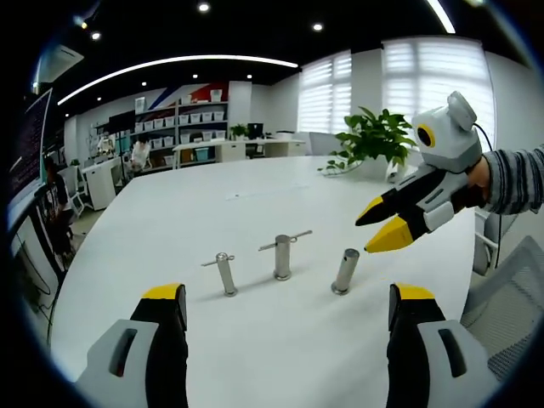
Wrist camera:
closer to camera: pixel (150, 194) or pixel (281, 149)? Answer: pixel (150, 194)
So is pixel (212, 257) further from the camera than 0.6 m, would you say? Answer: no
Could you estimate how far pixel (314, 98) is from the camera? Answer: approx. 3.51 m
